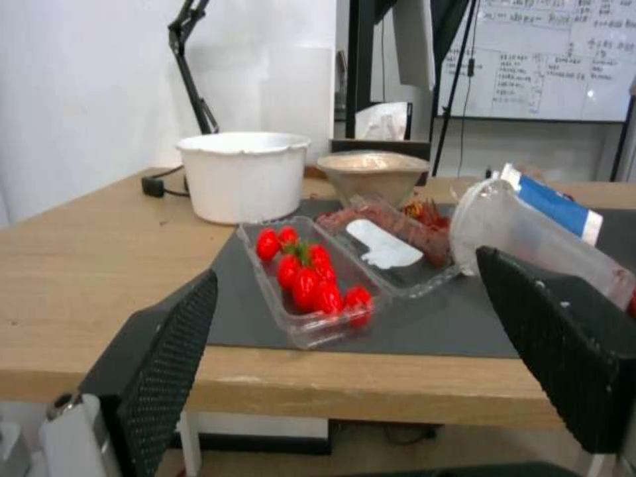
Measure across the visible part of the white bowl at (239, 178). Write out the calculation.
True size ≈ 18.0 cm
Edge pixels: (186, 178), (303, 178)
Apparent size = 303 - 186 = 117 px
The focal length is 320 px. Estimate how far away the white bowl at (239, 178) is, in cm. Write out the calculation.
Distance = focal length * true size / apparent size = 320 * 18.0 / 117 = 49.2 cm
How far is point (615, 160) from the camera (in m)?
2.70
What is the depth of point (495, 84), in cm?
242.1
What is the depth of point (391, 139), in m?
0.75
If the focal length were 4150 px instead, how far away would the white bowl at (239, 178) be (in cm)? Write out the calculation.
Distance = focal length * true size / apparent size = 4150 * 18.0 / 117 = 638.5 cm
